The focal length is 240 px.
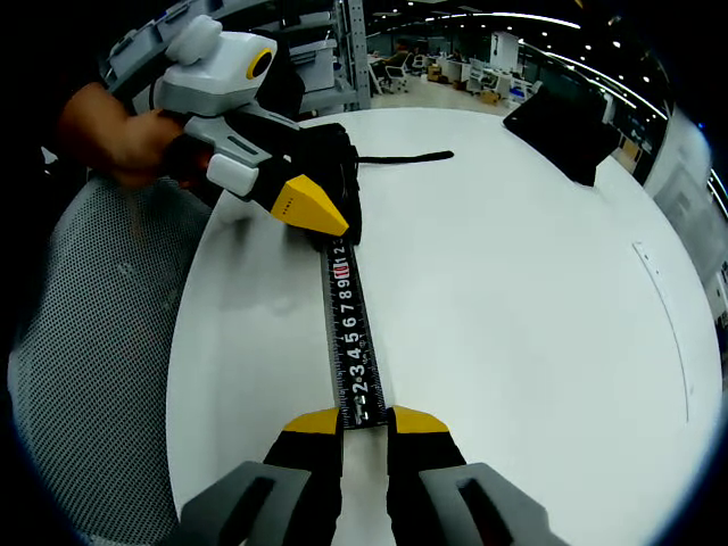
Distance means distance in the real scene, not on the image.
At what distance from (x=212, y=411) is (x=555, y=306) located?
0.26 meters

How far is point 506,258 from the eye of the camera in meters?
0.17

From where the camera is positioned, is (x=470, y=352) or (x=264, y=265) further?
(x=264, y=265)

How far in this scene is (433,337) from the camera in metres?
0.14

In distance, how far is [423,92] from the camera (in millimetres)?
2668

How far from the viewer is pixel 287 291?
0.17 meters

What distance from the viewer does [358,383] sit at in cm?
11.1

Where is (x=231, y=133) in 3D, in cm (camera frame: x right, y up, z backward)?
(-9.1, 10.4, -11.9)

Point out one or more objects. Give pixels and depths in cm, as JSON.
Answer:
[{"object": "blade", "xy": [349, 340], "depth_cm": 12.7}]

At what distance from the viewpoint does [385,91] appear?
9.172ft

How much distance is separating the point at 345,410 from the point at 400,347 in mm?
54

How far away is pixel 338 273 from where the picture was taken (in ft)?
0.53

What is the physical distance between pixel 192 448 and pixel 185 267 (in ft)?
0.63

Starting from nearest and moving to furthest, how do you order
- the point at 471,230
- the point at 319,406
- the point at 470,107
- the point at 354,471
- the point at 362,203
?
1. the point at 354,471
2. the point at 319,406
3. the point at 471,230
4. the point at 362,203
5. the point at 470,107

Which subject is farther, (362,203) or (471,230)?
(362,203)

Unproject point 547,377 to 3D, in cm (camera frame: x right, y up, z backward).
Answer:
(12.1, -5.9, -11.9)

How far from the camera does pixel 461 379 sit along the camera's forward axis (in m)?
0.13

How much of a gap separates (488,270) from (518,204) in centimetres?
10.3
